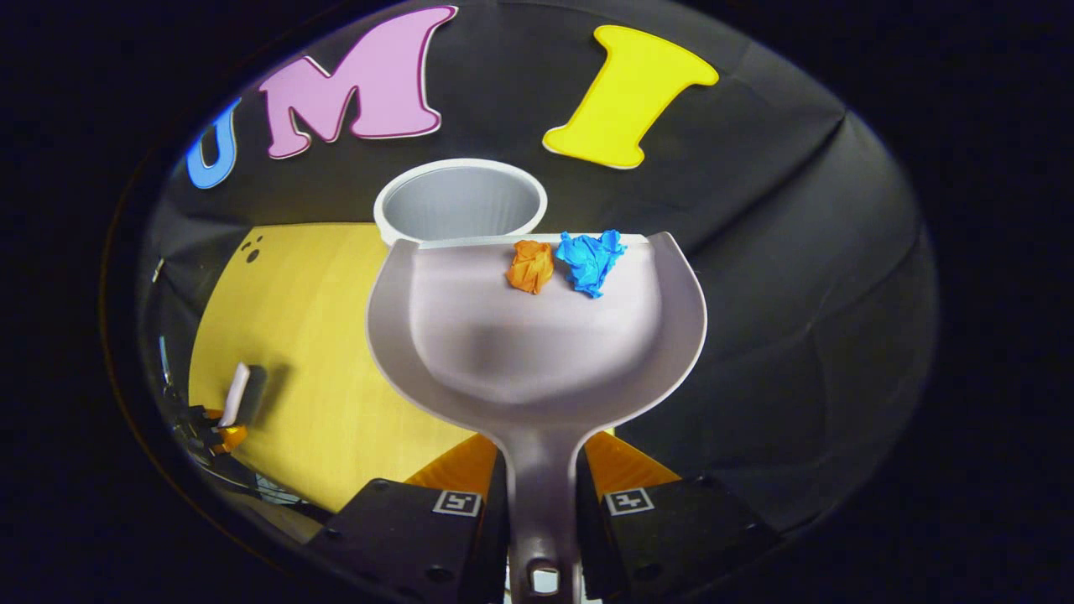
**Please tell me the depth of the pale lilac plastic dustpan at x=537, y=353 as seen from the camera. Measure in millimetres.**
~168 millimetres

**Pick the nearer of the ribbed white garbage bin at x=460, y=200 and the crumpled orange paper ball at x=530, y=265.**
The crumpled orange paper ball

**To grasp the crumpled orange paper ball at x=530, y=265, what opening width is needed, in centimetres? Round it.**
~3 centimetres

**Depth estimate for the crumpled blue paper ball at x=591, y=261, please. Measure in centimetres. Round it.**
~18 centimetres

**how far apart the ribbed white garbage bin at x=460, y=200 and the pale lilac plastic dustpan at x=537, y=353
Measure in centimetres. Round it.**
~34 centimetres

